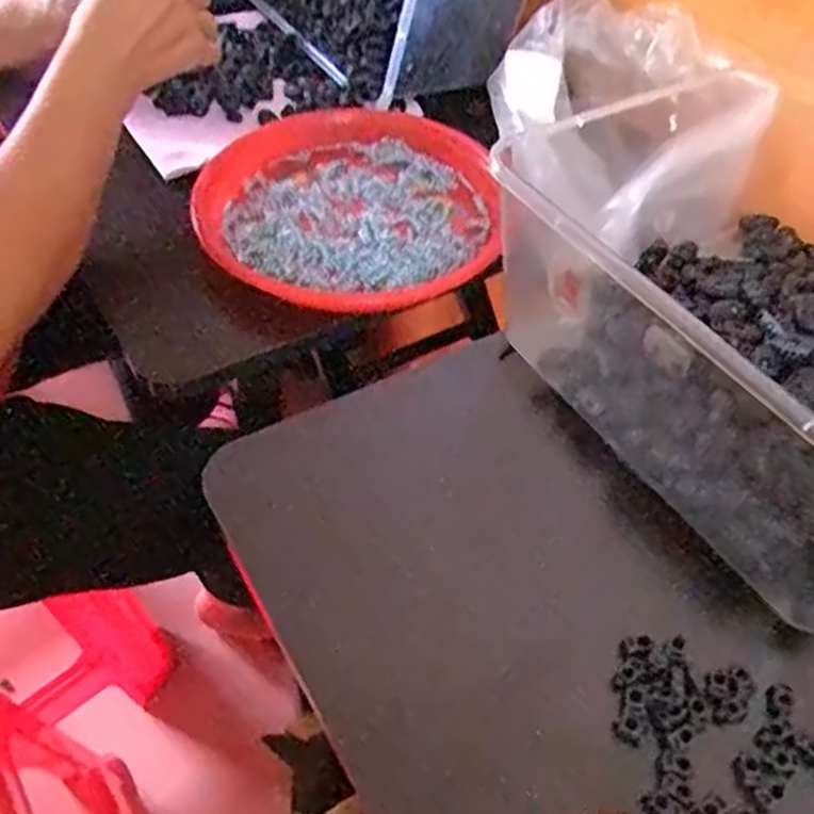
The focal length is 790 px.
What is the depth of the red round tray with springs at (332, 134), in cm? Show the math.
Edge pixels: (189, 210), (500, 210)
Real size ≈ 24.7 cm
Apparent size = 500 - 189 = 311 px
Distance from the camera = focal length × real size / apparent size = 790 × 24.7 / 311 = 62.7 cm
